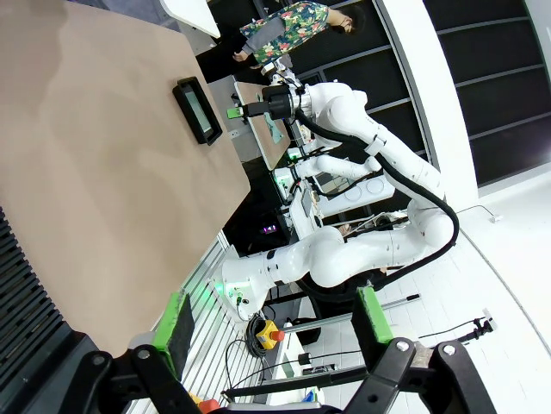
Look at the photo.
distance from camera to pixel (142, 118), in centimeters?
It's about 57.5 centimeters away.

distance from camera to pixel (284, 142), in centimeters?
It's about 265.1 centimeters away.

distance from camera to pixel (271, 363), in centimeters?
It's about 103.4 centimeters away.

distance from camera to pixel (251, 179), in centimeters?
It's about 210.0 centimeters away.

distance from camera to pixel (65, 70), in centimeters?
It's about 38.6 centimeters away.

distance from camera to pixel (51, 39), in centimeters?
It's about 35.5 centimeters away.

